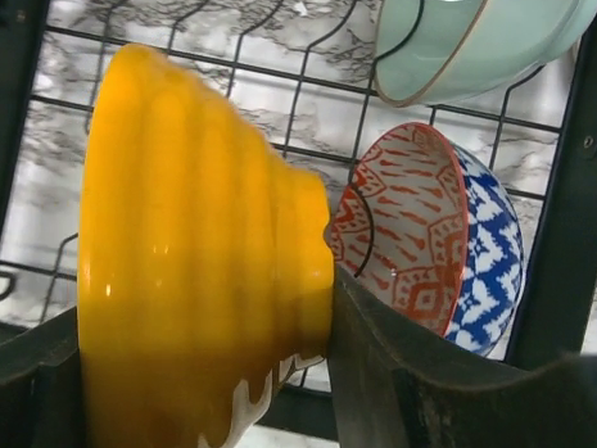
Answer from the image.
Tell me the distance from the viewpoint to point (408, 261). (Unit: cm)
Answer:
about 26.8 centimetres
Estimate depth: point (262, 252). (Unit: cm)
Answer:
about 10.7 centimetres
Depth to point (134, 322), please. (Unit: cm)
Answer:
about 8.7 centimetres
Give me the depth of point (524, 21). (Unit: cm)
Answer:
about 18.1 centimetres
Find the depth of point (203, 294). (Unit: cm)
Answer:
about 9.5 centimetres
Need the closer of point (379, 25) and point (299, 272) to the camera.
Answer:
point (299, 272)
Please compute the straight-line distance between point (203, 294) and point (134, 322). (Unit: cm)
Answer:
about 1.4 centimetres
Kindly provide the distance between point (408, 261) and point (379, 25). (Unit: cm)
Answer:
about 12.8 centimetres
